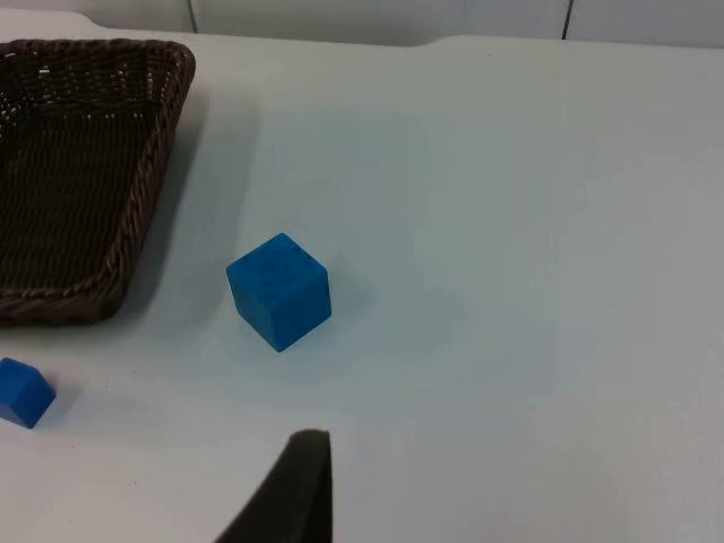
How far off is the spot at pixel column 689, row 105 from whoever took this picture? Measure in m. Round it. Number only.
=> 0.64
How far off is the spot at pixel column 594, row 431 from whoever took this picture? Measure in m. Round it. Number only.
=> 0.42
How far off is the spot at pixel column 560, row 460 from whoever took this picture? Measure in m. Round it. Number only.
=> 0.41
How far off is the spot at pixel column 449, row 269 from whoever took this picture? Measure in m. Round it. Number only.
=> 0.51
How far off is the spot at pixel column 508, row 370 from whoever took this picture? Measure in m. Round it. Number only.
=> 0.45
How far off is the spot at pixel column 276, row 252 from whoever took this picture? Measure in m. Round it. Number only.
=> 0.46
